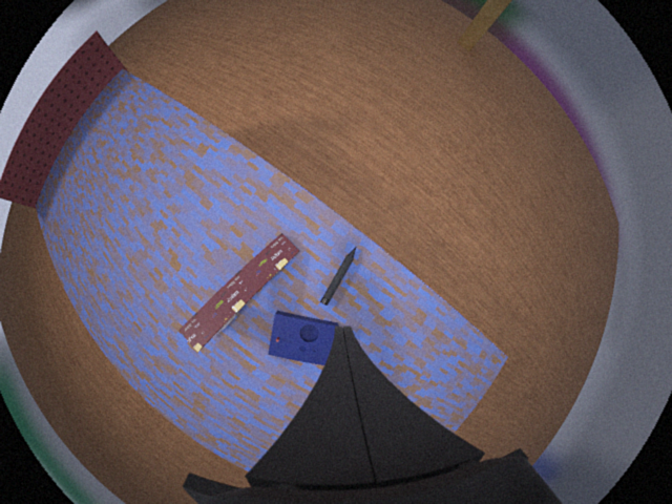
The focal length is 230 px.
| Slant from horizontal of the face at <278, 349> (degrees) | 0 deg |
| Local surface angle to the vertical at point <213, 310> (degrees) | 70 deg |
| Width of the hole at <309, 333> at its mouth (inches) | 1.3 inches |
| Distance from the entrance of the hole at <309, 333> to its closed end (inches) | 0.6 inches |
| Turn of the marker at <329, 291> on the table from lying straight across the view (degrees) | 60 deg |
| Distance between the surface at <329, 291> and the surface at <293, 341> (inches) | 4.5 inches |
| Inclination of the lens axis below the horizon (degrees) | 82 deg |
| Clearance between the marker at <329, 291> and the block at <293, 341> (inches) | 1.2 inches |
